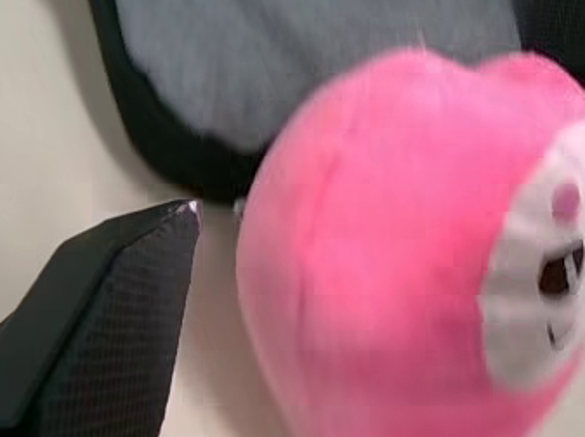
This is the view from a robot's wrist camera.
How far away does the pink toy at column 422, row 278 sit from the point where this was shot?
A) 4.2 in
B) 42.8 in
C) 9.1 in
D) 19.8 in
A)
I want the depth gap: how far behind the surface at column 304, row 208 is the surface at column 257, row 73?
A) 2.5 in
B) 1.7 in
B)
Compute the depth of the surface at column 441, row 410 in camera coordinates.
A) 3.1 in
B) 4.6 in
B)
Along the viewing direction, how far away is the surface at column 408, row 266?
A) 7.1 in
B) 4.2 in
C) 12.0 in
B)
